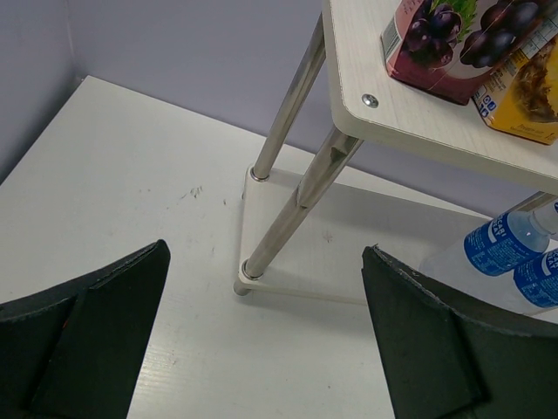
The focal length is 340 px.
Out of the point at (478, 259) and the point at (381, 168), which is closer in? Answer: The point at (478, 259).
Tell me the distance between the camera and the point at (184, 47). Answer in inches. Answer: 21.5in, roughly.
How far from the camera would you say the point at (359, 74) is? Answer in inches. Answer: 9.1in or so.
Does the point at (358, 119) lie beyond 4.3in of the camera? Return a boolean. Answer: true
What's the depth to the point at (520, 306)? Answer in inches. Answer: Maybe 17.9in.
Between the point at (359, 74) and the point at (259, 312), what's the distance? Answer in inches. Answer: 13.9in or so.
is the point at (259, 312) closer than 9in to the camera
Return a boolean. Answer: false
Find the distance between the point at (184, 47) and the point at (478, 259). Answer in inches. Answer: Around 21.0in.
